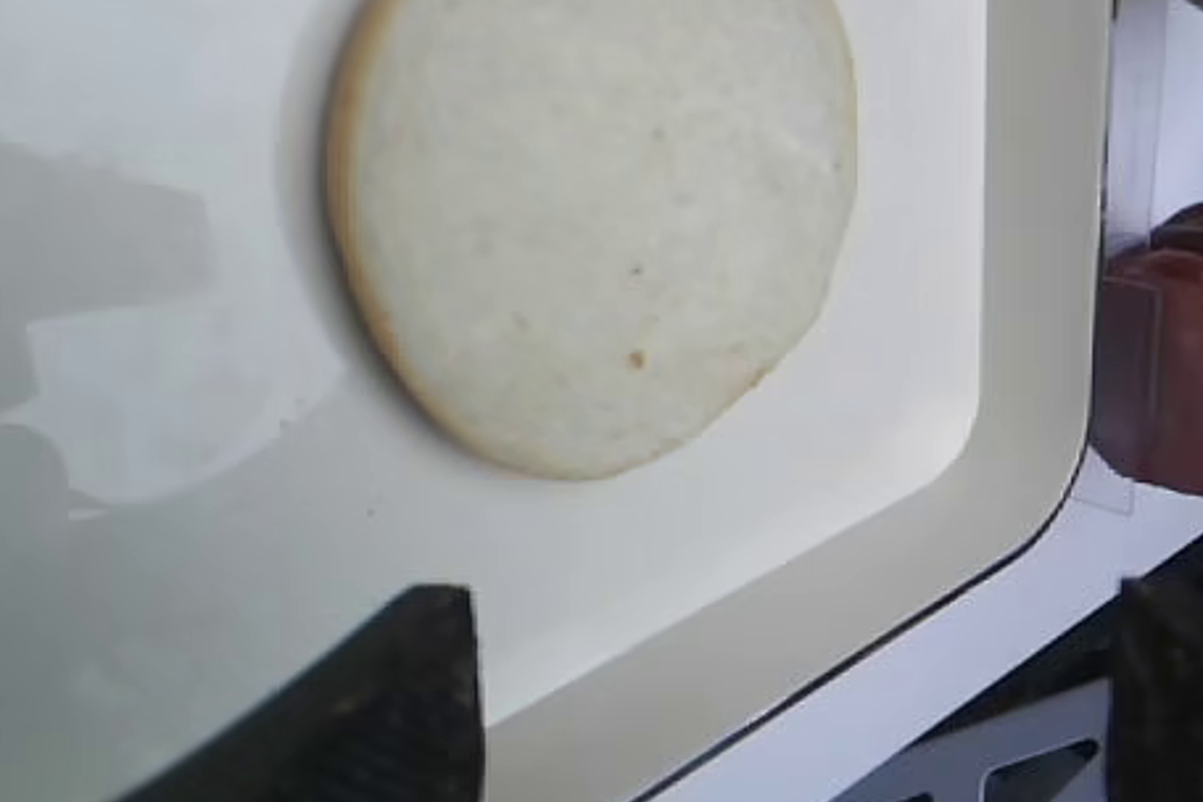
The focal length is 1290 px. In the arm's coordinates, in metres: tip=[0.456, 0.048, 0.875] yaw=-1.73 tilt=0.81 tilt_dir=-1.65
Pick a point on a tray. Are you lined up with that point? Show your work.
Tray: pixel (191, 478)
Going straight down, the gripper lands at: (298, 432)
Gap right in the image ≈ -0.016 m
Gap up in the image ≈ -0.003 m
Image right, in the arm's axes = (cos(yaw), sin(yaw)) = (cos(-1.73), sin(-1.73)) = (-0.159, -0.987)
Image up, in the arm's axes = (-sin(yaw), cos(yaw)) = (0.987, -0.159)
Move = gap right × image right + gap up × image up = -0.016 × (-0.159, -0.987) + (-0.003) × (0.987, -0.159) = (0.000, 0.016) m
Target = tip + move = (0.456, 0.048) + (0.000, 0.016) = (0.456, 0.064) m
Length of the move = √(0.000² + 0.016²) = 0.016 m
Lined up (within 0.02 m)? 0.016 < 0.02, so yes
